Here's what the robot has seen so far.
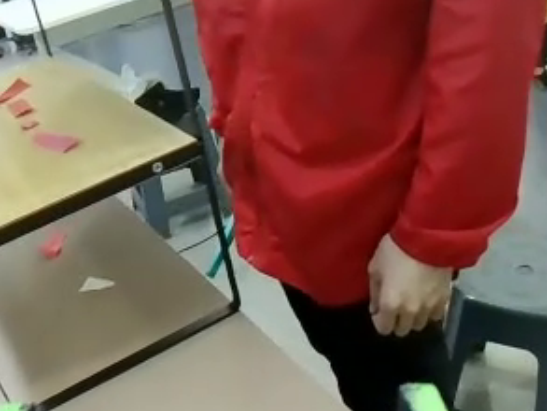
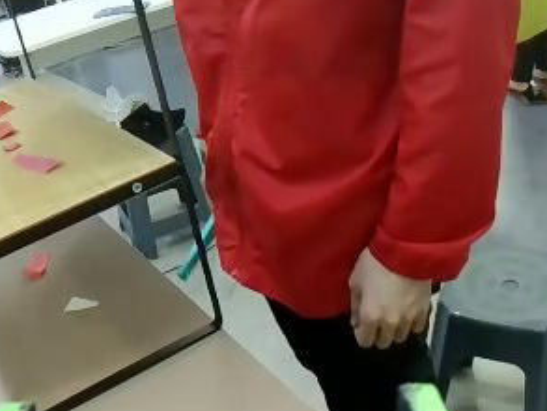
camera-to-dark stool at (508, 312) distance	113.1 centimetres.
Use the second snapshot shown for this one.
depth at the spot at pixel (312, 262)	69.7 centimetres.
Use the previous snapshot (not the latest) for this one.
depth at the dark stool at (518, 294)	113.5 centimetres.
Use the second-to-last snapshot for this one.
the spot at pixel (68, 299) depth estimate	61.3 centimetres.
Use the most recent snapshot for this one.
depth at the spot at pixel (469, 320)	113.9 centimetres.
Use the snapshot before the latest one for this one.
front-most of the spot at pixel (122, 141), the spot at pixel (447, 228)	The spot at pixel (122, 141).
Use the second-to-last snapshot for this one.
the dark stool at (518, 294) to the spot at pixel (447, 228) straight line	60.0 centimetres.
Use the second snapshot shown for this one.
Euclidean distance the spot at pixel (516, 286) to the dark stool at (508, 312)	7.8 centimetres.
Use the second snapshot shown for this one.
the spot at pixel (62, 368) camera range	54.7 centimetres.
